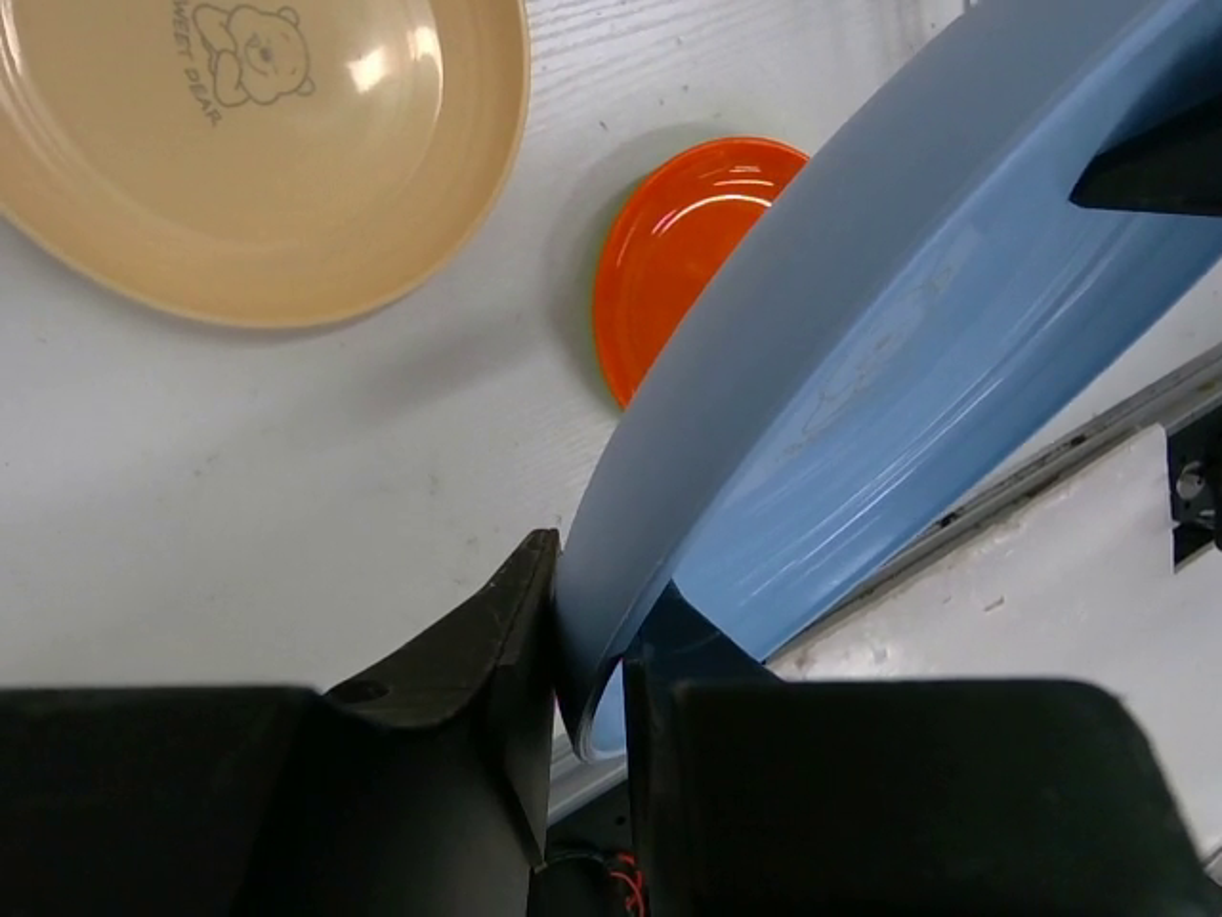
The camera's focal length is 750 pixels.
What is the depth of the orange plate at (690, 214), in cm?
33.7
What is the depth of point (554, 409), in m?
0.354
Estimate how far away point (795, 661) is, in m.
0.450
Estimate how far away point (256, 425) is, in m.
0.307
